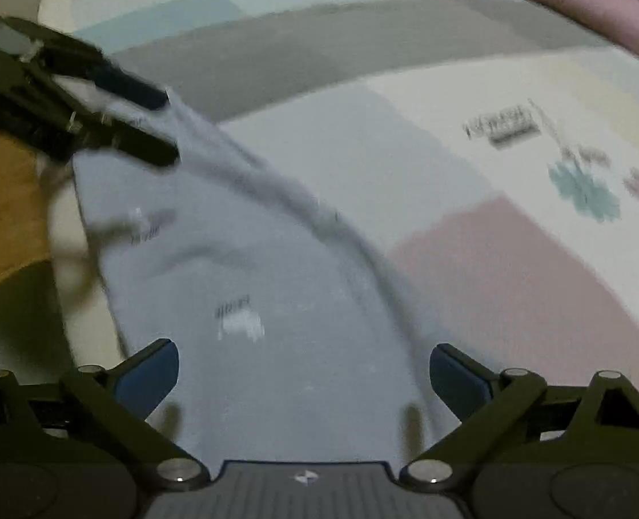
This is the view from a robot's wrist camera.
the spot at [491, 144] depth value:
32.4 centimetres
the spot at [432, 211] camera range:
26.4 centimetres
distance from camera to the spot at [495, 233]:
25.7 centimetres
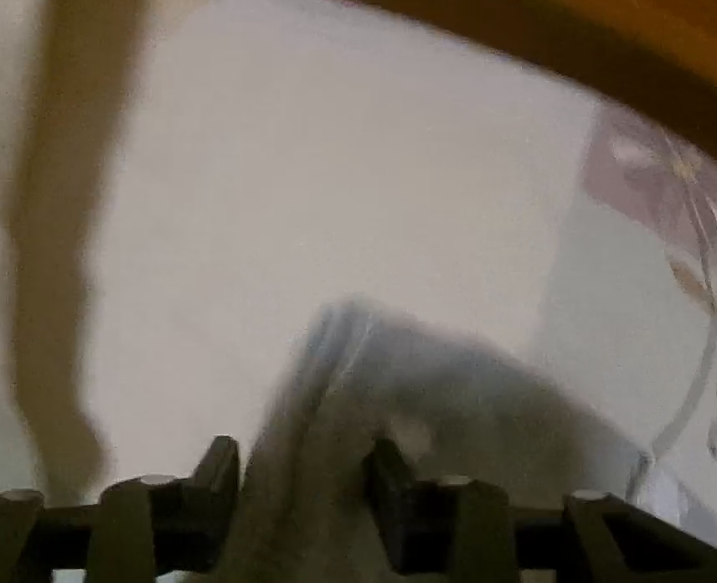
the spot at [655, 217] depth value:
30.9 centimetres
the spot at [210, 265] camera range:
25.5 centimetres
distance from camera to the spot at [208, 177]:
27.7 centimetres
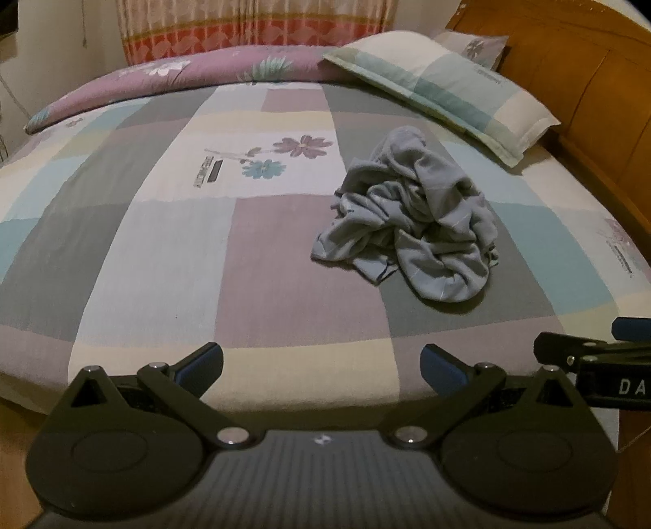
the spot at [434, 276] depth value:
31.4 centimetres
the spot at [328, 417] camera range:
24.3 centimetres
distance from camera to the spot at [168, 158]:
48.7 centimetres
